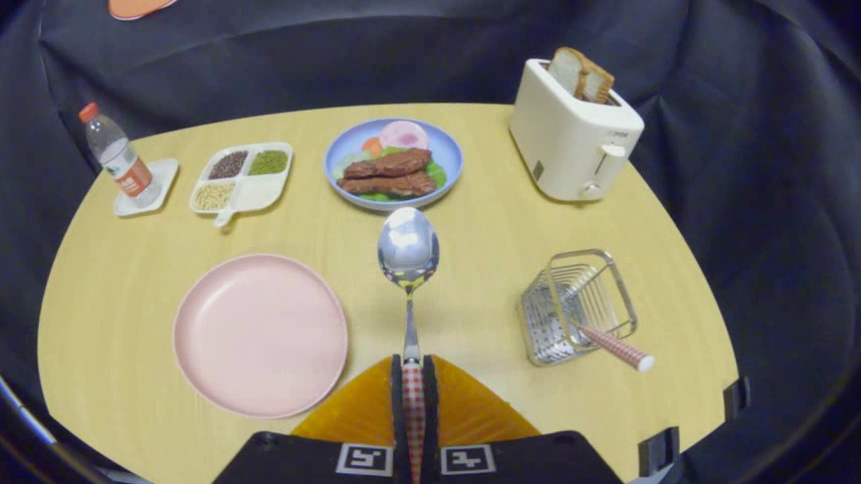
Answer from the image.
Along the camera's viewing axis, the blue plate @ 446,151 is 49.5 centimetres out.
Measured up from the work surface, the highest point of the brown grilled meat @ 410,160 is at 4.4 centimetres.
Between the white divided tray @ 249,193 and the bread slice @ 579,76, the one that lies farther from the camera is the white divided tray.
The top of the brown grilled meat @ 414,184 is 3.7 centimetres above the work surface.
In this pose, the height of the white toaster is 17.2 centimetres.
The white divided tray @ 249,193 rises 2.0 centimetres from the work surface.
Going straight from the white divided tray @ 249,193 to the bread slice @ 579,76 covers 50.6 centimetres.
